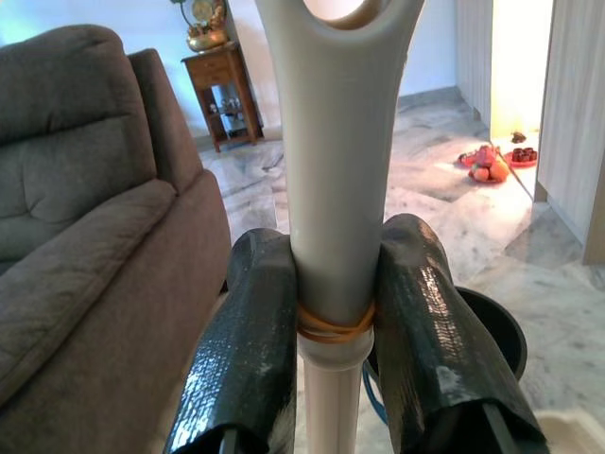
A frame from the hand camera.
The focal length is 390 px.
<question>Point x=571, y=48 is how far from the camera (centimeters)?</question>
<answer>105.4 cm.</answer>
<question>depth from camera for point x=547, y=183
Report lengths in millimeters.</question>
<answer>1300 mm.</answer>
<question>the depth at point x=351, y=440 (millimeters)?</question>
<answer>138 mm.</answer>
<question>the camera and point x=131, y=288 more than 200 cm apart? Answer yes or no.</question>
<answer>No.</answer>
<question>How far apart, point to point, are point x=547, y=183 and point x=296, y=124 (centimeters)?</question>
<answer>149.1 cm.</answer>
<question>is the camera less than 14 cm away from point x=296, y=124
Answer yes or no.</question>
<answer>Yes.</answer>
